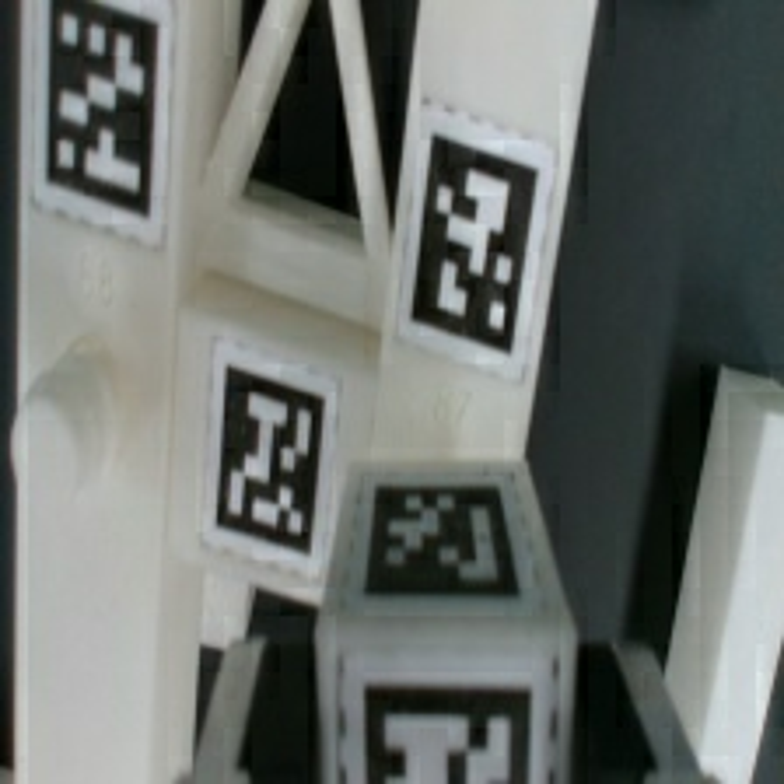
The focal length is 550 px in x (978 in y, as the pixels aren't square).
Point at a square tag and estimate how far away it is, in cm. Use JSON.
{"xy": [477, 225], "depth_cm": 10.4}
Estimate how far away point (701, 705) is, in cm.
20.2
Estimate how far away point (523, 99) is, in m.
0.10
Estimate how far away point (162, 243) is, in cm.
10.8
